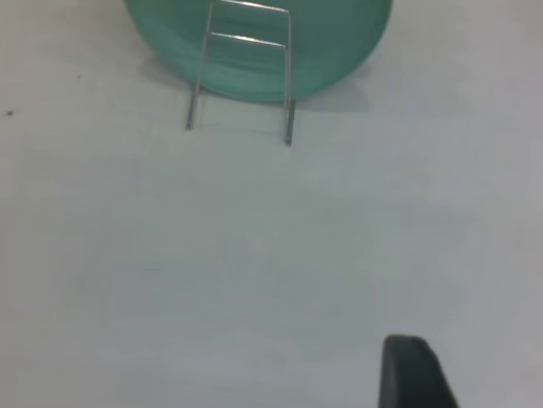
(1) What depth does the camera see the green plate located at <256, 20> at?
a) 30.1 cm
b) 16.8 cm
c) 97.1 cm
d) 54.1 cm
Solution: d)
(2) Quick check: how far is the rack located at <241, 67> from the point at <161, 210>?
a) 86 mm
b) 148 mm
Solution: b)
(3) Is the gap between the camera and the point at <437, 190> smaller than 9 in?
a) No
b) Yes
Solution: a)
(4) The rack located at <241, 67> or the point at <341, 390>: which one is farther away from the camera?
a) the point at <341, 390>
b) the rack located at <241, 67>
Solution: b)
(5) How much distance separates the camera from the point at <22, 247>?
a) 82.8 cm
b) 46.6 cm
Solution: b)
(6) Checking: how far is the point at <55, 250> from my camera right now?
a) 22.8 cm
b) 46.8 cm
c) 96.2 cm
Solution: b)
